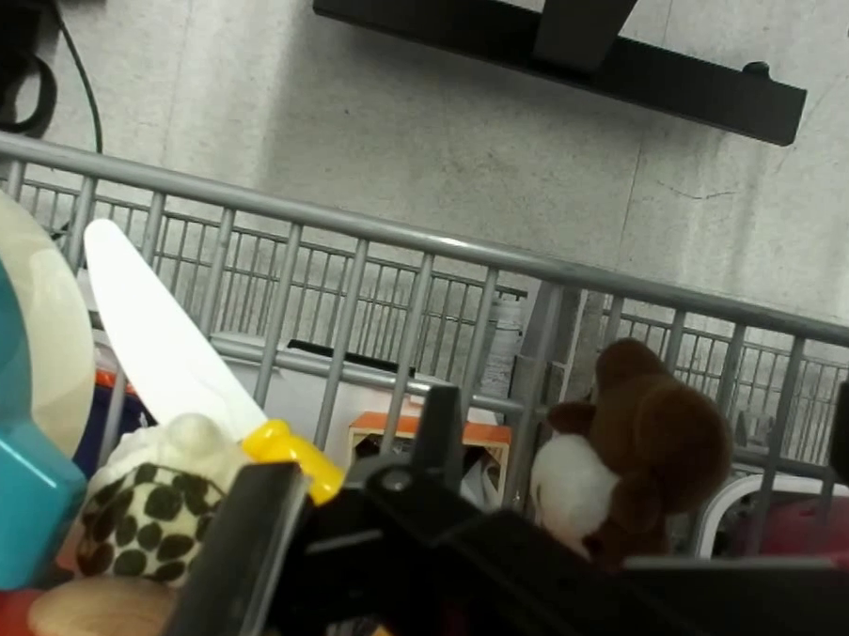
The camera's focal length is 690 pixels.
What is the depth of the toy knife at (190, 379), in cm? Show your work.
Real size ≈ 2.5 cm
Endpoints: (152, 414), (217, 355)
Size in pixels = √((217 − 152)² + (414 − 355)²) = 88 px
Depth = focal length × real size / size in pixels = 690 × 2.5 / 88 = 19.6 cm
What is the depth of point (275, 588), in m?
0.090
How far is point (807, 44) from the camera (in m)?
0.963
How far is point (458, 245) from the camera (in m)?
0.208
